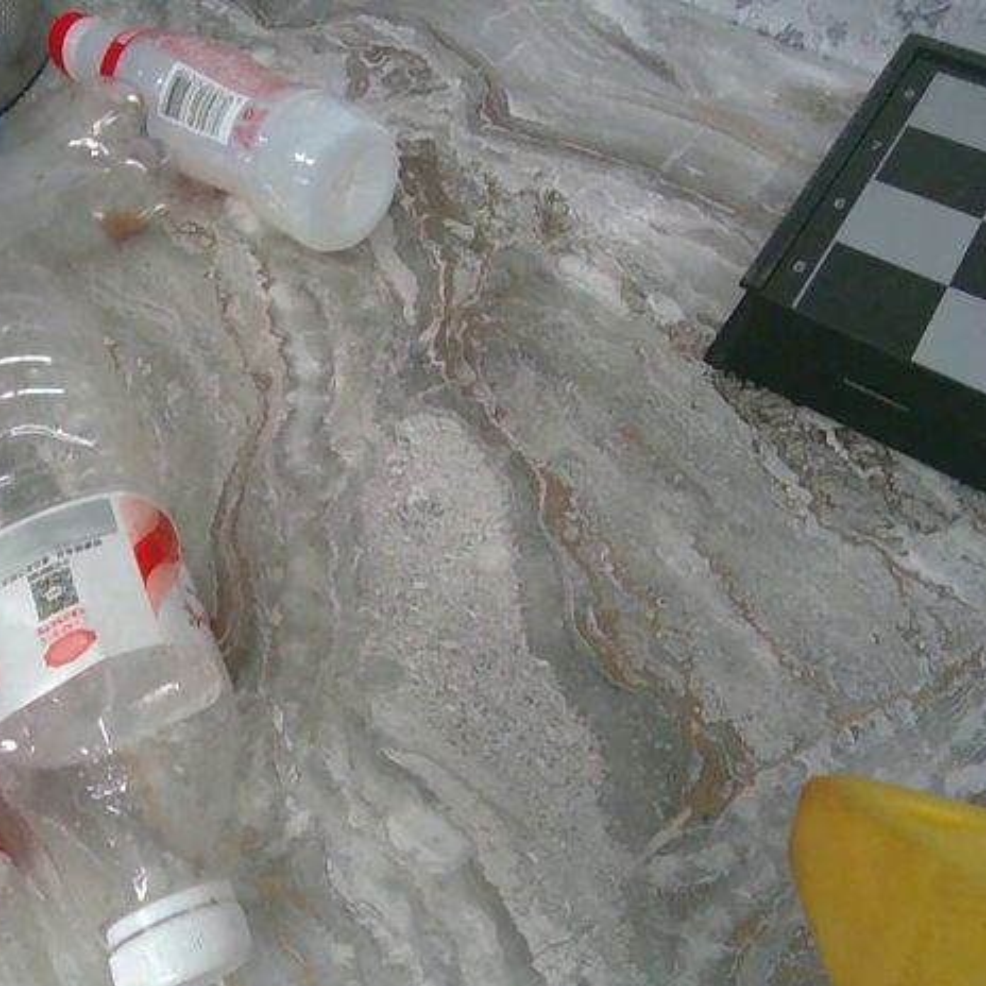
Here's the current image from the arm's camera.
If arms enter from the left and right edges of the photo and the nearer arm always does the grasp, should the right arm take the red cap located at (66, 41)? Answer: no
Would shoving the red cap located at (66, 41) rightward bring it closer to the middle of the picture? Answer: yes
